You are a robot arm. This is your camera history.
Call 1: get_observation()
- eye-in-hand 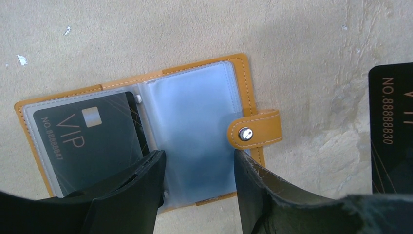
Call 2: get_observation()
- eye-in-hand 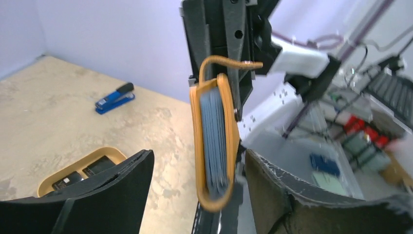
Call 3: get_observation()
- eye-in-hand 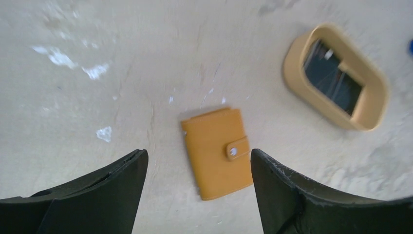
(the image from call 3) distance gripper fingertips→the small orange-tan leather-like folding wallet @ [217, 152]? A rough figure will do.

Around 0.11 m, I'd say.

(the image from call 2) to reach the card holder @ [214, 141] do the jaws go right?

Yes

